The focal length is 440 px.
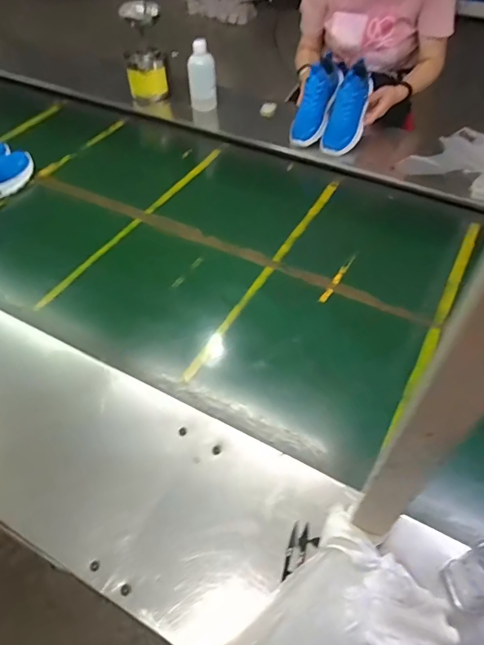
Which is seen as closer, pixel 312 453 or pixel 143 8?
pixel 312 453

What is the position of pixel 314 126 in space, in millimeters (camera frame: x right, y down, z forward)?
(187, -505, 1143)

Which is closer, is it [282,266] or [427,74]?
[282,266]

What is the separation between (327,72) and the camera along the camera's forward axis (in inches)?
45.31

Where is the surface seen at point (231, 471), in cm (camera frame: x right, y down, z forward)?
(-1.5, 21.4, 63.6)

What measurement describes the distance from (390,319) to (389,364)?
0.087 meters

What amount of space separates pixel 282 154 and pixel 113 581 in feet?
3.553

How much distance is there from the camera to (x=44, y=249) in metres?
1.040

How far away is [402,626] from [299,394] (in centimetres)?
35.7

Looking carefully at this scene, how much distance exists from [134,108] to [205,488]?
1184 mm

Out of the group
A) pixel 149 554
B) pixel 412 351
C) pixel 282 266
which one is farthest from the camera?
pixel 282 266

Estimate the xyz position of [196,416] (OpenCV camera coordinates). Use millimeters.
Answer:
(-71, 145, 687)

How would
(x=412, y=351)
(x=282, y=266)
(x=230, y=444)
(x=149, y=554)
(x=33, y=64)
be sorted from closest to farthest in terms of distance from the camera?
(x=149, y=554) < (x=230, y=444) < (x=412, y=351) < (x=282, y=266) < (x=33, y=64)

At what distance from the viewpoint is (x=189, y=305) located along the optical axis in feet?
2.940

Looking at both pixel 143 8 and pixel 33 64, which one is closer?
pixel 143 8

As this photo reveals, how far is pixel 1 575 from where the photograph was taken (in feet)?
3.871

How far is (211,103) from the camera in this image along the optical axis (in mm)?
1290

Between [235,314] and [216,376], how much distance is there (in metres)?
0.158

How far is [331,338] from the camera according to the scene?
845 mm

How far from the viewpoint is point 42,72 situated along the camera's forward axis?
2129mm

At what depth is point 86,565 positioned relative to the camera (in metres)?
0.564

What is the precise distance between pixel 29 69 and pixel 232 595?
241.2 cm

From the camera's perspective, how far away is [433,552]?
0.564 meters
